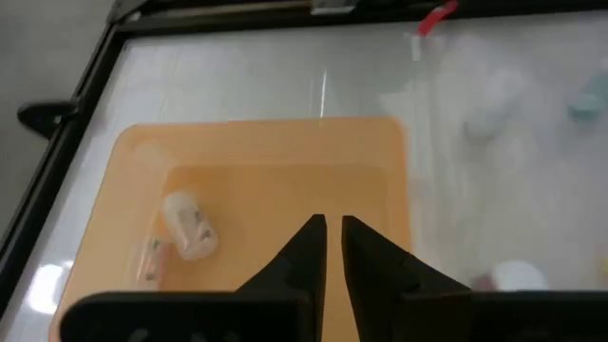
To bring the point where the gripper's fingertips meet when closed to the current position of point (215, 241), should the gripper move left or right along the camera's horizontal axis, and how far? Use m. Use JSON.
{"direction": "left", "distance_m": 0.092}

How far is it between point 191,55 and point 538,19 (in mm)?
389

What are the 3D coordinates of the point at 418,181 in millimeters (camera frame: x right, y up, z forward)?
(100, -7, 274)

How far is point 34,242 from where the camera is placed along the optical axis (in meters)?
0.31

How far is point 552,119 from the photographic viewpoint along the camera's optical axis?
27.8 centimetres

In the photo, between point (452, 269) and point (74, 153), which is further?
point (74, 153)

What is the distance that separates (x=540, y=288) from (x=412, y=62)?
0.23 metres

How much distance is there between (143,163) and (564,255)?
1.191ft

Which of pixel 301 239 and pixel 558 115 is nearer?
pixel 301 239

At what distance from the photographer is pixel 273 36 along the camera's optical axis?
0.37 meters

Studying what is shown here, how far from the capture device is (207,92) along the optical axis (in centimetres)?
34.8

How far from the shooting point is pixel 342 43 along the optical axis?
346mm

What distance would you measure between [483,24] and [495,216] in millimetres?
212

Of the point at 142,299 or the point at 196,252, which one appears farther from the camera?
the point at 196,252

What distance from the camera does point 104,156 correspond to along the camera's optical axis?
339mm

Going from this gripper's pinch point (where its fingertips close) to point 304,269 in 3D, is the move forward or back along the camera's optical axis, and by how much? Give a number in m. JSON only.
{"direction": "back", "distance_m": 0.044}

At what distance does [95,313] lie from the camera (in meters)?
0.04

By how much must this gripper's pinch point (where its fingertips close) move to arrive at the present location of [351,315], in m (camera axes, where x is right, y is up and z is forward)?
(0.025, -0.092, 0.131)

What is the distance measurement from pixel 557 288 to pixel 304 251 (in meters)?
0.25

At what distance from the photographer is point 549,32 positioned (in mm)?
312

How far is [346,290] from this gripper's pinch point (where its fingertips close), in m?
0.16

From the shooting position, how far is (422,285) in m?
0.06

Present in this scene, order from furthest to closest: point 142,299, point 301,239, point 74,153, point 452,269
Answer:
1. point 74,153
2. point 452,269
3. point 301,239
4. point 142,299

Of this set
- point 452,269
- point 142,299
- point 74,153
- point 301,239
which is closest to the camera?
point 142,299

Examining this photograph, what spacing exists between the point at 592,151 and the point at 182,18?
0.46 metres

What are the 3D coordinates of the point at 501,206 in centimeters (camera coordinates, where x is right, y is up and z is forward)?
(16.3, -2.7, 25.6)

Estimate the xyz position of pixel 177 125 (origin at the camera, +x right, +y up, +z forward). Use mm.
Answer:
(-112, 42, 265)
